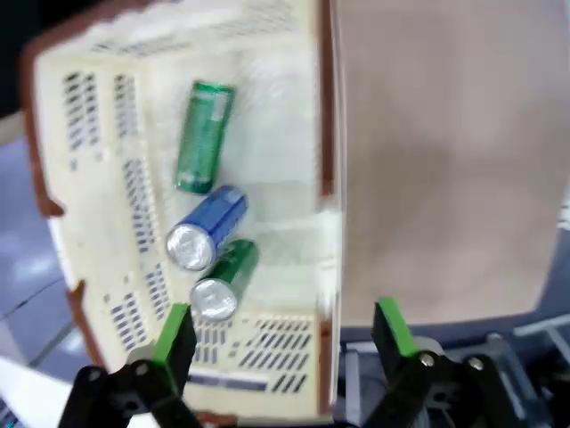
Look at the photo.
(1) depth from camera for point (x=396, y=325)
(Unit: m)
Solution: 0.111 metres
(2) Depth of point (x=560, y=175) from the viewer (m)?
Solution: 0.334 metres
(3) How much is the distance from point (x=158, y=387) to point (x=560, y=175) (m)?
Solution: 0.513 metres
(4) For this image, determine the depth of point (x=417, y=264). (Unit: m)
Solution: 0.411 metres
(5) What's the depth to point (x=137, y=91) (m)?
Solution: 0.364 metres
